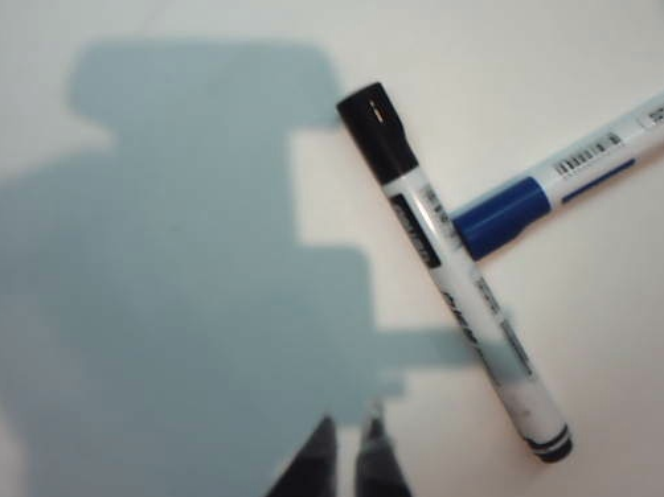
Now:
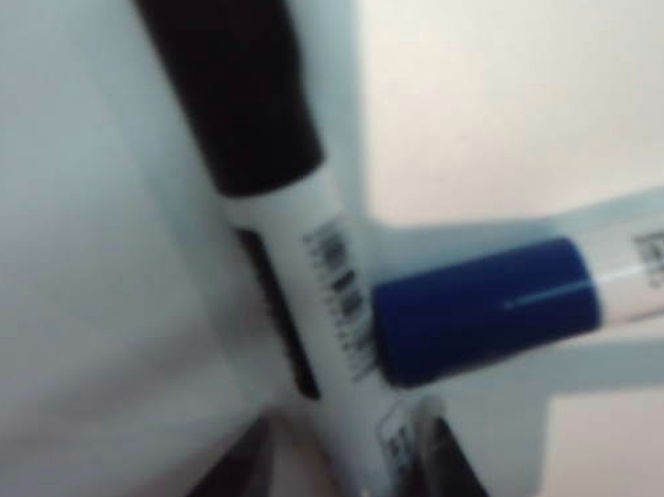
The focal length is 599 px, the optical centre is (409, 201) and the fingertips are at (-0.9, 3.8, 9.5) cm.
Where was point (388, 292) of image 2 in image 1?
[457, 220]
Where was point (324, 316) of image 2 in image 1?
[434, 224]
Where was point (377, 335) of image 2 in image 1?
[458, 233]
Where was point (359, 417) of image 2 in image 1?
[459, 270]
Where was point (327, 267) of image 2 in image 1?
[430, 202]
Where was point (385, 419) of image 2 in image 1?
[472, 271]
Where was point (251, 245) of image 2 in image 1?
[399, 201]
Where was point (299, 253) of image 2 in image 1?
[418, 197]
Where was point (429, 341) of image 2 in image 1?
[480, 229]
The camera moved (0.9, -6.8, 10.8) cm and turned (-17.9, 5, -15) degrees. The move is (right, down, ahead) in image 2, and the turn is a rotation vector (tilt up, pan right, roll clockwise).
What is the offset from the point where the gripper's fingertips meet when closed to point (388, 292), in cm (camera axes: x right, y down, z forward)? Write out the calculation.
Same point in image 1: (457, 220)
Lens distortion: small
Without the rotation = (457, 220) rotated by (17.9, -5, 15) degrees = (424, 36)
Shift in y = 36 − 292 = -256 px
Pixels from centre = 36 − 201 = -165 px
Depth = (focal length × move down − pixels from centre × move ahead) / shift = (599 × (-6.8) − (-165) × 10.8) / (-256) = (-4073.2 − (-1782)) / (-256) = -2291.2 / (-256) = 8.9 cm
Right of the camera = (x − centre x) × depth / focal length = (388 − 409) × 8.9 / 599 = -0.3 cm
Down from the camera = (y − centre y) × depth / focal length = (292 − 201) × 8.9 / 599 = 1.4 cm
From the fingertips = (right, down, depth) − fingertips = (-0.3, 1.4, 8.9) − (-0.9, 3.8, 9.5) = (0.6, -2.4, -0.6) cm
Is that point where the fingertips would close? no
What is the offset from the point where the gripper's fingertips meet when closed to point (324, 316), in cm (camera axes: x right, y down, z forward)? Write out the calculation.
Same point in image 1: (434, 224)
Lens distortion: small
Without the rotation = (434, 224) rotated by (17.9, -5, 15) degrees = (400, 34)
Shift in y = 34 − 316 = -282 px
Pixels from centre = 34 − 201 = -167 px
Depth = (focal length × move down − pixels from centre × move ahead) / shift = (599 × (-6.8) − (-167) × 10.8) / (-282) = (-4073.2 − (-1803.6)) / (-282) = -2269.6 / (-282) = 8.0 cm
Right of the camera = (x − centre x) × depth / focal length = (324 − 409) × 8.0 / 599 = -1.1 cm
Down from the camera = (y − centre y) × depth / focal length = (316 − 201) × 8.0 / 599 = 1.5 cm
From the fingertips = (right, down, depth) − fingertips = (-1.1, 1.5, 8.0) − (-0.9, 3.8, 9.5) = (-0.2, -2.3, -1.5) cm
Is that point where the fingertips would close? no
